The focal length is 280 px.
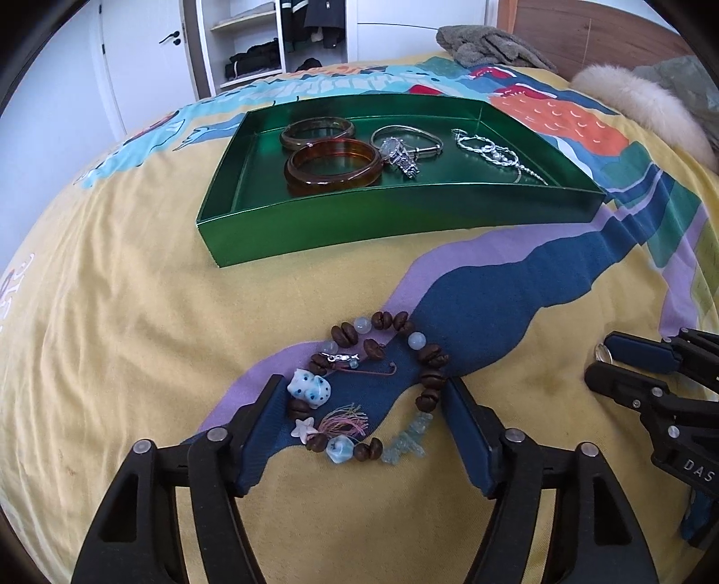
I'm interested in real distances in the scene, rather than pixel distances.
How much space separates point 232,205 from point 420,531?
8.48 inches

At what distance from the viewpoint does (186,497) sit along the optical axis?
0.264 feet

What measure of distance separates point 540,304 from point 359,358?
0.329ft

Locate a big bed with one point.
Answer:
(112,292)

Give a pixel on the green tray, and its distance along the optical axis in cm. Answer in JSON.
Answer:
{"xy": [350, 229], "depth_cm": 14.4}

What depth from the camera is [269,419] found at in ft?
0.282

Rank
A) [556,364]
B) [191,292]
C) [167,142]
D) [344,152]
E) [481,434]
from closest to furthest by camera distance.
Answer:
[481,434]
[556,364]
[191,292]
[344,152]
[167,142]

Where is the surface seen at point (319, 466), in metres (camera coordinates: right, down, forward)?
(-0.018, 0.062, 0.092)

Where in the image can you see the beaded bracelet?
(376,381)

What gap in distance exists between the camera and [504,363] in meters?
0.111

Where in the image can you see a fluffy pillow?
(638, 108)

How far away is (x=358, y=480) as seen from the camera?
0.089 metres

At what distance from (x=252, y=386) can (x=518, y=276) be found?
0.147m

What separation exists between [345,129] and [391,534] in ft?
1.013

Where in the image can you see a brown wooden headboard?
(584, 31)

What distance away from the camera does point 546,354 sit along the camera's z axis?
113 mm

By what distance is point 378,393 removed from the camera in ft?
0.341

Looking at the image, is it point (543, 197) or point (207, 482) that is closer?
point (207, 482)

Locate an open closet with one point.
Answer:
(270, 41)

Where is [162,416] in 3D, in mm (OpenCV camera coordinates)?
(-99, 54, 101)

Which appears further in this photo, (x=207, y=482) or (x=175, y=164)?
(x=175, y=164)

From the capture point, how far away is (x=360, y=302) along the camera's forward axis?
0.128 meters

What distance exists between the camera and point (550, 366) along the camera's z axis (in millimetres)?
110
